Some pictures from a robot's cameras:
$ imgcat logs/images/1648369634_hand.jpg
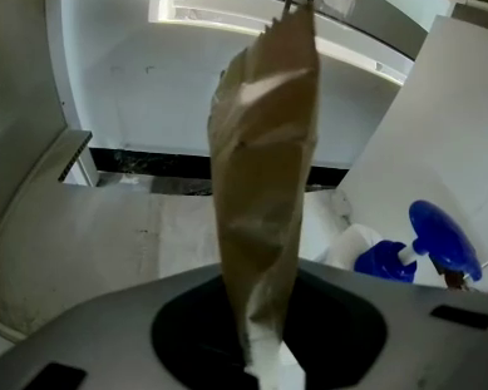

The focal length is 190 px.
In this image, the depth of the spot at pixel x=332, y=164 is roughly 600 millimetres.
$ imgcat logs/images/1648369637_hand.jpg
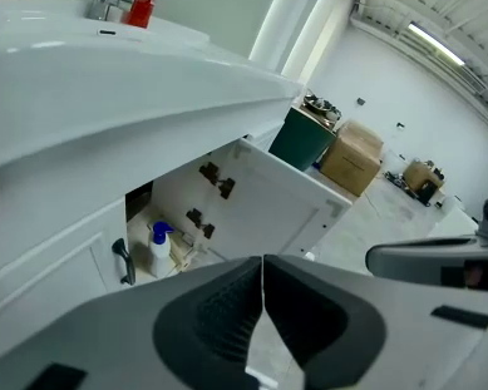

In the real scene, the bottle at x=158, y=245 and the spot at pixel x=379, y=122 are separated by 4735 millimetres, point to point.
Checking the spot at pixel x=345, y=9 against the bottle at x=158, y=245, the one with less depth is the bottle at x=158, y=245.
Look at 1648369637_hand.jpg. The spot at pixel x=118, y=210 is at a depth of 193 millimetres.
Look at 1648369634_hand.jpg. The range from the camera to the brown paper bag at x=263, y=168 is 56 millimetres.
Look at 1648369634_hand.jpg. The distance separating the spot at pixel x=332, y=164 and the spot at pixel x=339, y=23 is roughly 443 millimetres.
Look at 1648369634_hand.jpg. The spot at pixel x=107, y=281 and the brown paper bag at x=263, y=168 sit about 242 millimetres from each other.
